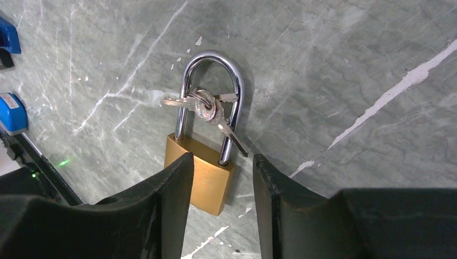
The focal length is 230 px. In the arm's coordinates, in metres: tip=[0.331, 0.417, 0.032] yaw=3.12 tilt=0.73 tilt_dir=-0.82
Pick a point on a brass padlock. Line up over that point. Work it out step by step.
Brass padlock: pixel (214, 170)
Spot straight below the gripper: (230, 152)
Error right in the picture ≈ -0.009 m
Error up in the picture ≈ -0.013 m
Picture right, in the arm's axes = (cos(yaw), sin(yaw)) = (cos(3.12), sin(3.12)) = (-1.000, 0.022)
Picture up, in the arm's axes = (-sin(yaw), cos(yaw)) = (-0.022, -1.000)
Move = error right × picture right + error up × picture up = -0.009 × (-1.000, 0.022) + (-0.013) × (-0.022, -1.000) = (0.009, 0.013) m
New position = tip + move = (0.331, 0.417) + (0.009, 0.013) = (0.340, 0.430) m
Length of the move = √(0.009² + 0.013²) = 0.016 m
Lined up to begin with (within 0.02 m)? 0.016 < 0.02, so yes
